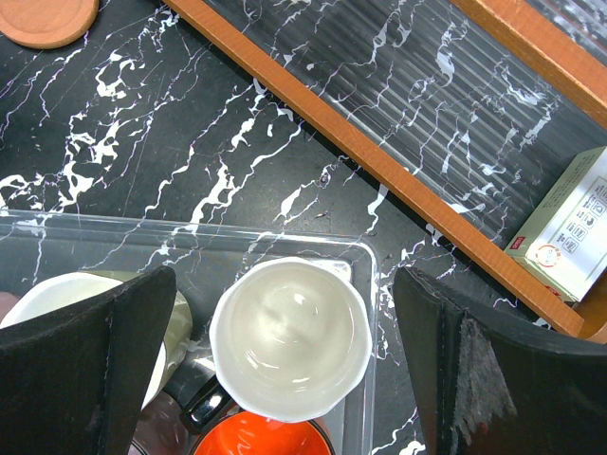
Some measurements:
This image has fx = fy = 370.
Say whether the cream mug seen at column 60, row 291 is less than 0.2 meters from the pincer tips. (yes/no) yes
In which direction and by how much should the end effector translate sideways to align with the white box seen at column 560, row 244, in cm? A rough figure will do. 20 centimeters to the right
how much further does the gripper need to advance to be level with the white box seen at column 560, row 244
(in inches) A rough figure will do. 3 inches
